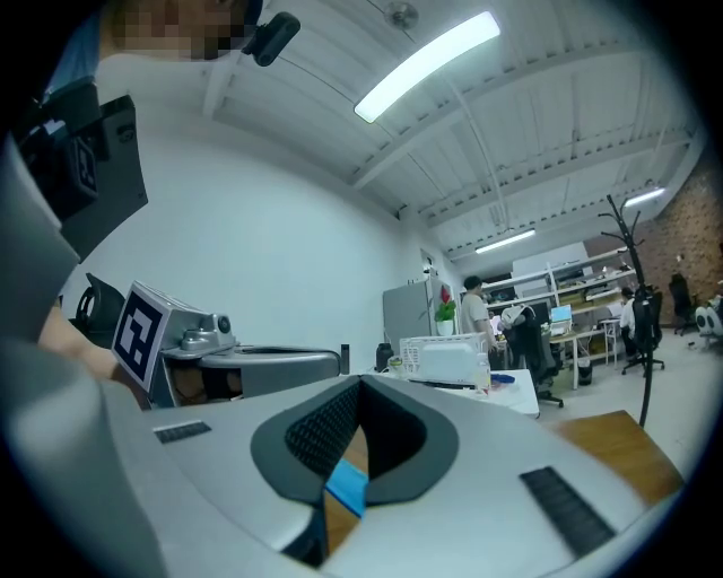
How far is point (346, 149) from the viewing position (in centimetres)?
147.3

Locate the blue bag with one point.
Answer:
(348,488)

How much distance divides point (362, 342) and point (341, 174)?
1819 millimetres

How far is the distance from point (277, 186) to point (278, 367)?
1511mm

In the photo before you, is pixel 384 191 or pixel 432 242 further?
pixel 432 242

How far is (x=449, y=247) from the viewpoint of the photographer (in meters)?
3.468

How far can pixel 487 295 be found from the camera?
3.192m

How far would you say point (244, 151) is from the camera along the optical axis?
1.006m

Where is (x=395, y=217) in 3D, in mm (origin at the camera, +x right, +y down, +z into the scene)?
(517, -1032, 2374)

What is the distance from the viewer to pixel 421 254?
2.120 meters

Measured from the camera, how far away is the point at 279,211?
3.798 ft

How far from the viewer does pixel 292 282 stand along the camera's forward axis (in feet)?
3.700

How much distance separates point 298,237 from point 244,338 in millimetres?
801

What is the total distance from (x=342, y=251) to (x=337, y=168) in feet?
3.453

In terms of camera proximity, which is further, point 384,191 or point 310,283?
point 384,191

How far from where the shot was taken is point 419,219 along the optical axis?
7.786 feet

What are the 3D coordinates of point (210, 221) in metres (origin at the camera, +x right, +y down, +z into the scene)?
(-0.934, -0.407, 0.814)

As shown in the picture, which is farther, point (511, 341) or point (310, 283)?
point (511, 341)
